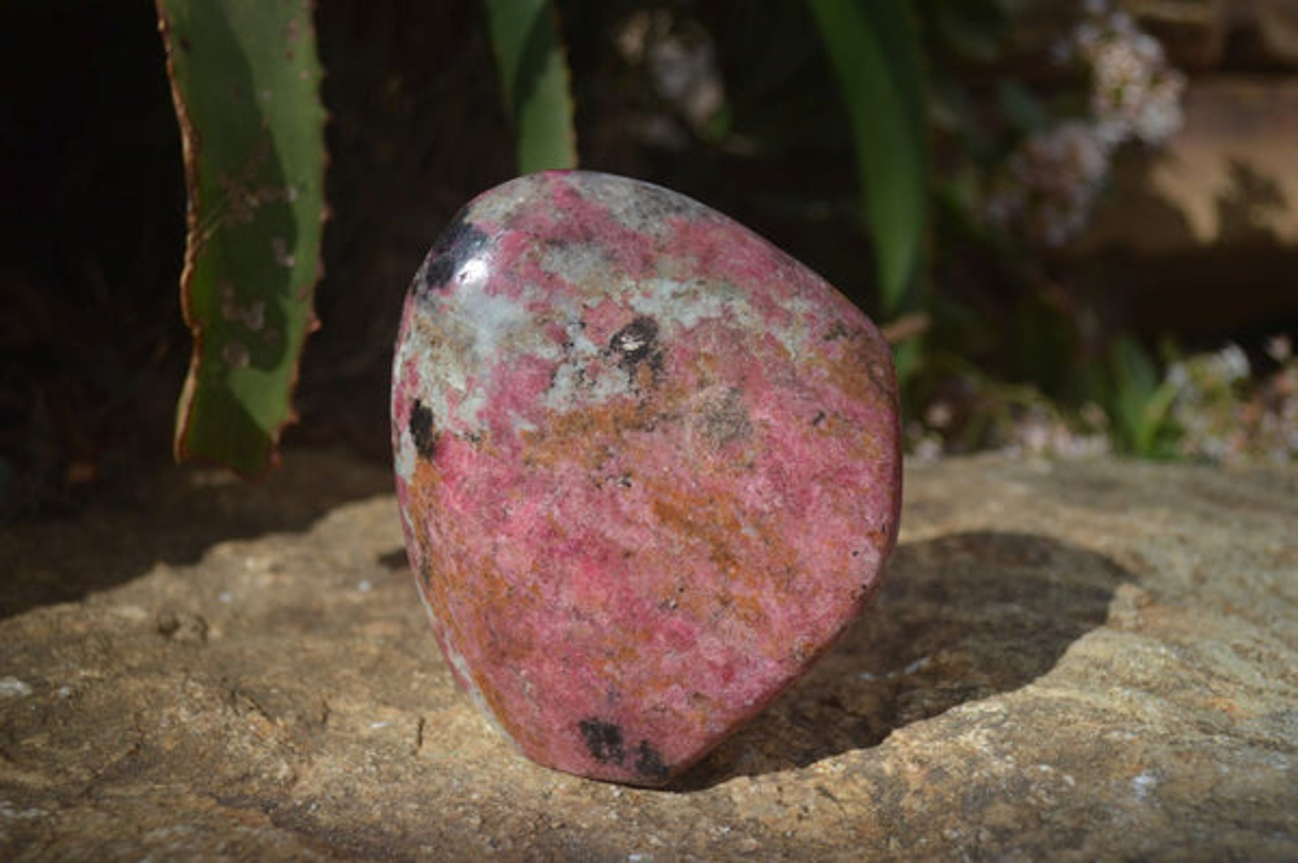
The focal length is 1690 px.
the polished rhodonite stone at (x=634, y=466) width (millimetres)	93
